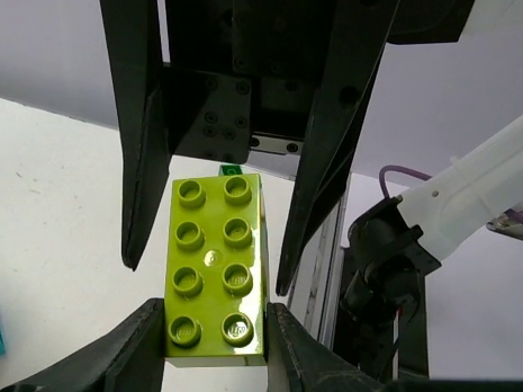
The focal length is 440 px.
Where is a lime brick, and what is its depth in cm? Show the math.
Pixel: (216, 283)
Edge pixels: (167, 270), (267, 270)
Size in the image = 267 - 167 = 100 px
True size ≈ 3.3 cm
Depth = focal length * true size / size in the image = 440 * 3.3 / 100 = 14.5 cm
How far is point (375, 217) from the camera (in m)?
0.452
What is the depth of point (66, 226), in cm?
56.5
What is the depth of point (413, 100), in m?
0.638
